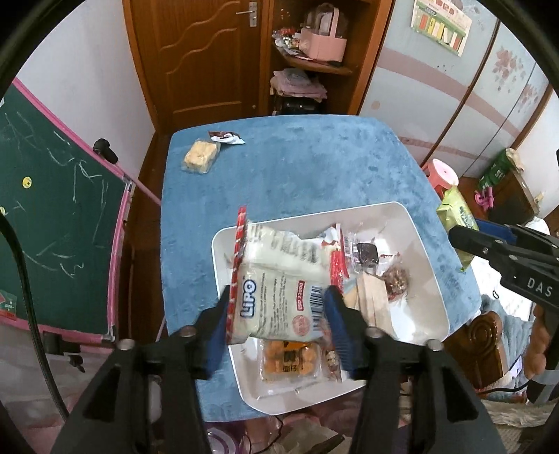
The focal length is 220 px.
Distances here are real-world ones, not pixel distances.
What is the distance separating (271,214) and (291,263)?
28.7 centimetres

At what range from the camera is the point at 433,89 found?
0.732 metres

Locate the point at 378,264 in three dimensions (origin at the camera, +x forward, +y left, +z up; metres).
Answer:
(0.359, -0.184, -0.049)

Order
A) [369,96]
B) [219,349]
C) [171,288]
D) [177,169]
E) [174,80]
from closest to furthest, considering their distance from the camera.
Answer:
[219,349] < [171,288] < [177,169] < [369,96] < [174,80]

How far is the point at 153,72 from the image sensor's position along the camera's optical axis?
0.955 meters

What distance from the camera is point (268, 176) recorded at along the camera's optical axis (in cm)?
43.8

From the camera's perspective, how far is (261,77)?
1201mm

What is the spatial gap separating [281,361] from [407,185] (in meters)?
0.486

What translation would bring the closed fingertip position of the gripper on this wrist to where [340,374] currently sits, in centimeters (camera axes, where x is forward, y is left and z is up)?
(10.9, -8.6, -15.2)

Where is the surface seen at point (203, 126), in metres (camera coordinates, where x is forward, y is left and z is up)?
(0.507, 0.204, 0.301)

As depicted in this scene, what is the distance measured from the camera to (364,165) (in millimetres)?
479

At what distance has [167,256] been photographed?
0.346 m

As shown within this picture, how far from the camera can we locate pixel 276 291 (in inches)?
4.17

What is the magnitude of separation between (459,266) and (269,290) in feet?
1.682

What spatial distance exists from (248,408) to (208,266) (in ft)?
0.794

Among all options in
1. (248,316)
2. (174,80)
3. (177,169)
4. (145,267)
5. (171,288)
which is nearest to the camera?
(248,316)

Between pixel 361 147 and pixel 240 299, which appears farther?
pixel 361 147

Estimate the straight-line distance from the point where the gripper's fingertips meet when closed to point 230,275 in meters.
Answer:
0.216

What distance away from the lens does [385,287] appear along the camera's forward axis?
31.7 cm

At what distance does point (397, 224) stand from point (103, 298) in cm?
69.6

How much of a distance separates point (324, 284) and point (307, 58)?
1.105 m

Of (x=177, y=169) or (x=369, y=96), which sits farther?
(x=369, y=96)

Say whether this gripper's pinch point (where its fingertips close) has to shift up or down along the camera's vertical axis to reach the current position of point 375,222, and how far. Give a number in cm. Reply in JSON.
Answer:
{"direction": "up", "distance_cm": 6.1}

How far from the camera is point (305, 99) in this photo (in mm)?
1080

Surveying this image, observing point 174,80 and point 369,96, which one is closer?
point 369,96

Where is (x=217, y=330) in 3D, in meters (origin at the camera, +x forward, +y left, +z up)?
(0.079, 0.024, -0.038)

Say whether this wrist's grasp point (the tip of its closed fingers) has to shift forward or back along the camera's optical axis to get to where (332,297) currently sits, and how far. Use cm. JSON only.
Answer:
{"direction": "back", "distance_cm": 2.8}
